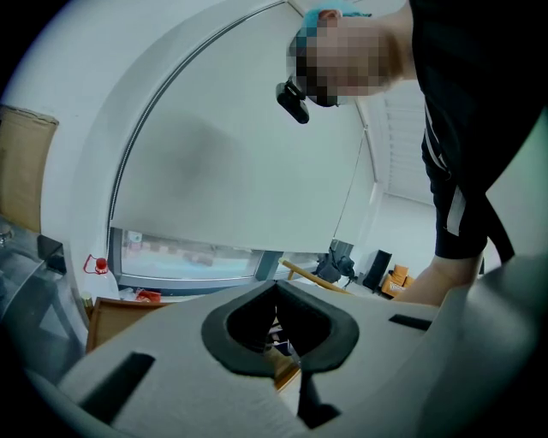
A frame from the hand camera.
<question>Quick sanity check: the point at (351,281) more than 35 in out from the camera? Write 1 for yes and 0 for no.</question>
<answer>1</answer>
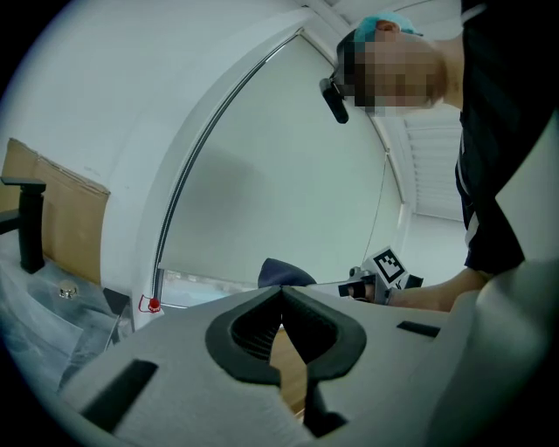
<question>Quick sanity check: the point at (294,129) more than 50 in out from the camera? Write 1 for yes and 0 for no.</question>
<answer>0</answer>
